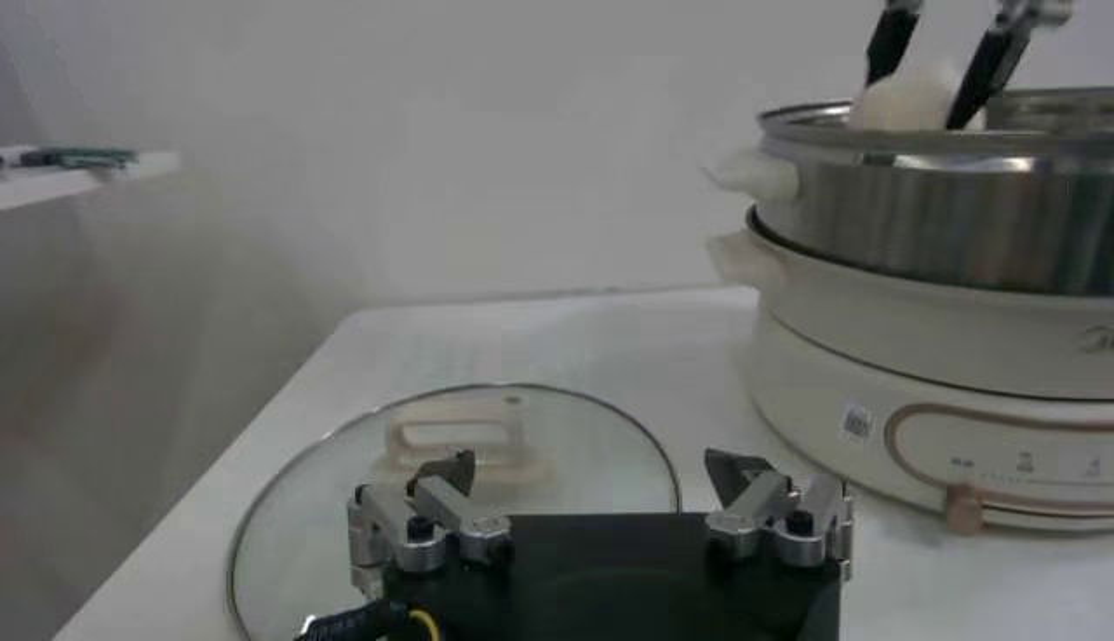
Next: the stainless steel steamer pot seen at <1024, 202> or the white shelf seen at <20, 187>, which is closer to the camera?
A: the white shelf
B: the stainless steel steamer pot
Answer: B
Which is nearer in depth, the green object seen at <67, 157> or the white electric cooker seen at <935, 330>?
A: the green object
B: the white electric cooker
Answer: B
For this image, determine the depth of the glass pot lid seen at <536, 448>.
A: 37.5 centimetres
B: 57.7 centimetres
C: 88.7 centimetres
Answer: A
